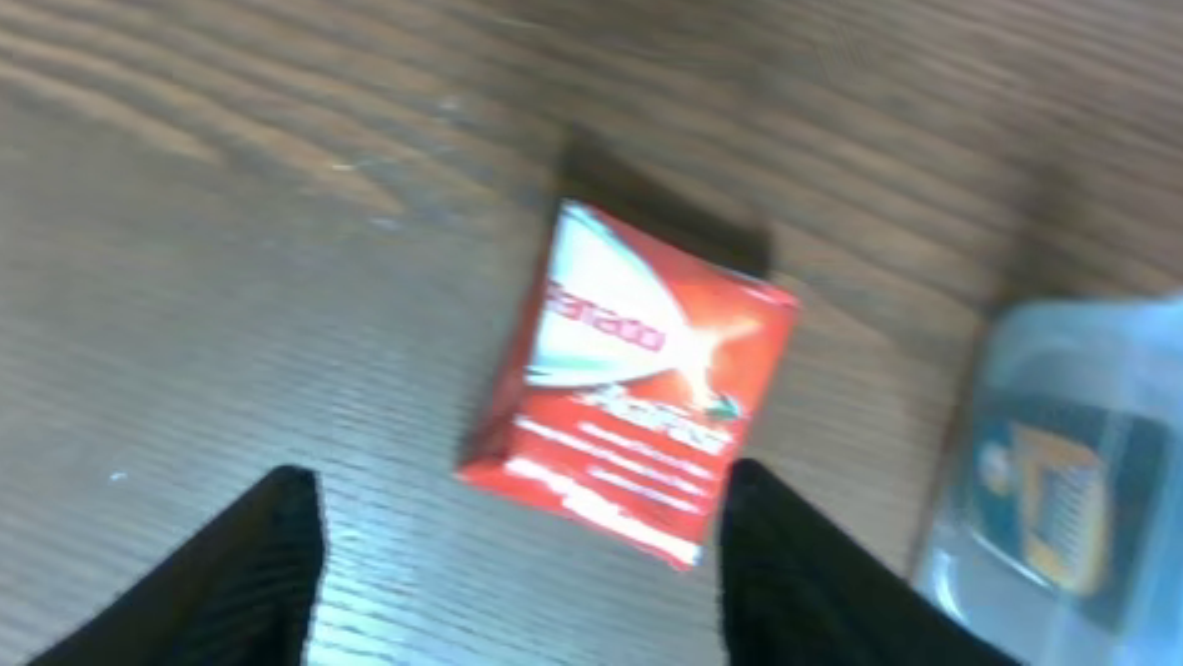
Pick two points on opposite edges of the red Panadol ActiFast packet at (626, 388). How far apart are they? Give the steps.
True size: about 7.9 cm
Opposite edges: (574, 519), (681, 250)
Apparent size = sqrt((681 - 574)^2 + (519 - 250)^2) = 289 px
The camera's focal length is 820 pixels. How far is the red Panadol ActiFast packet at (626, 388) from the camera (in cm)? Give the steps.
Distance from the camera = focal length * true size / apparent size = 820 * 7.9 / 289 = 22.4 cm
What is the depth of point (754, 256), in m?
0.26
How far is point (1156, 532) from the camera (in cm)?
16.8
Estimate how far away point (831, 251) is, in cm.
25.9
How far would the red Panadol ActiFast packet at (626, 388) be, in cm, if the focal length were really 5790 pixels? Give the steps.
Distance from the camera = focal length * true size / apparent size = 5790 * 7.9 / 289 = 158.3 cm
